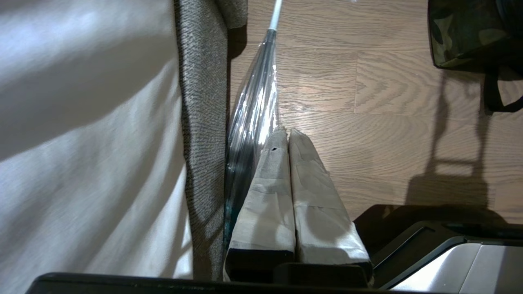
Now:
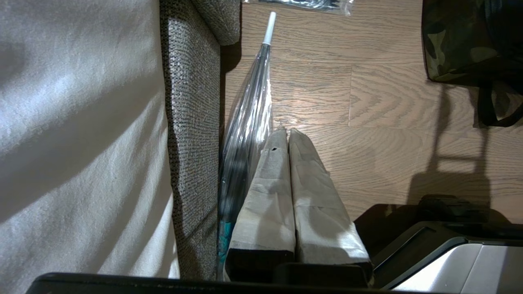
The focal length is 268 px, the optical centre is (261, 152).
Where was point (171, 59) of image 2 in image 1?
[184, 29]
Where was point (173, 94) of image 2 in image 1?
[186, 65]
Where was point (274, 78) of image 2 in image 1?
[280, 65]
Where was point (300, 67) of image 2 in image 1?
[305, 53]
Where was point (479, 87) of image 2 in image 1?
[485, 73]
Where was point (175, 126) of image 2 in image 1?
[187, 98]
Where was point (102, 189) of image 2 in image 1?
[124, 138]
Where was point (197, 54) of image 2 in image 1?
[208, 29]
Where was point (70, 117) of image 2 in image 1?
[96, 56]
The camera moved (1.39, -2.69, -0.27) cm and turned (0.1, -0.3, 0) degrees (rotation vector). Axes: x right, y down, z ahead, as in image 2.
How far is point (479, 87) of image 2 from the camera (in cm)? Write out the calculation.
In image 1: (485, 73)
Lens distortion: small
Corrected for the turn = (485, 73) rotated by (-0.1, 0.3, 0) degrees = (487, 73)
Parallax in y = 73 - 87 = -14 px
Pixels from centre = 73 - 152 = -79 px
Depth = (focal length * move down - pixels from centre * move ahead) / parallax = (268 * (-2.69) - (-79) * (-0.27)) / (-14) = (-720.92 - 21.33) / (-14) = -742.25 / (-14) = 53.0 cm
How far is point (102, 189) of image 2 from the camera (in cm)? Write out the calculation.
In image 1: (124, 138)
Lens distortion: small
Corrected for the turn = (124, 138) rotated by (-0.1, 0.3, 0) degrees = (126, 139)
Parallax in y = 139 - 189 = -50 px
Pixels from centre = 139 - 152 = -13 px
Depth = (focal length * move down - pixels from centre * move ahead) / parallax = (268 * (-2.69) - (-13) * (-0.27)) / (-50) = (-720.92 - 3.51) / (-50) = -724.43 / (-50) = 14.5 cm
